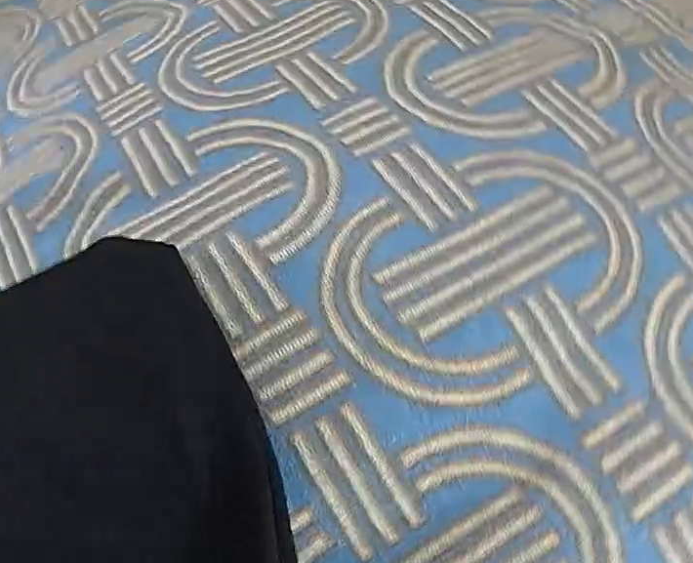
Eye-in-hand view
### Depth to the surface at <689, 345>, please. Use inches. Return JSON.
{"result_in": 5.7}

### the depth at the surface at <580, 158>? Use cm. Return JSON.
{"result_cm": 18.3}

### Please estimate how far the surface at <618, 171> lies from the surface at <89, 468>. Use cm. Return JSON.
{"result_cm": 17.8}

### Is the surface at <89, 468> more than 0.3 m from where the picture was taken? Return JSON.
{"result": false}

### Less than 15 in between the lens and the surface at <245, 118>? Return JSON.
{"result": true}

